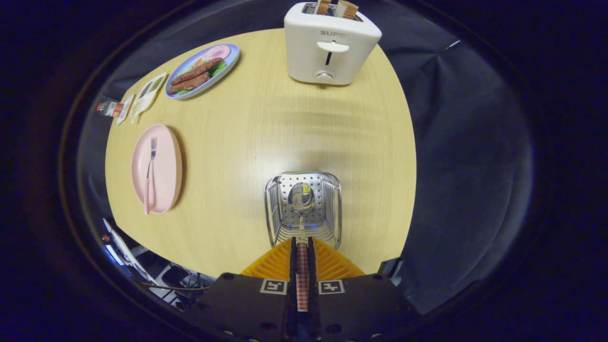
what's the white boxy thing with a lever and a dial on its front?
a toaster with bread in it

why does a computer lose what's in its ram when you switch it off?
ordinary ram needs constant power to hold its data, so it all fades once the power is cut.

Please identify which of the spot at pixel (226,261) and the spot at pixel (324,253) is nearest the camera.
spot at pixel (324,253)

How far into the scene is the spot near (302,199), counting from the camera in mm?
240

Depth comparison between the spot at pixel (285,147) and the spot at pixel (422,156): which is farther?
spot at pixel (422,156)

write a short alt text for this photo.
a gripper's view of a light wooden table set with a few plates of food things, a toaster and a metal basket.

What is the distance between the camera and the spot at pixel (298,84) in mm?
249

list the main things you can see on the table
toaster, metal basket, pink plate, fork, blue plate of food, small bottle

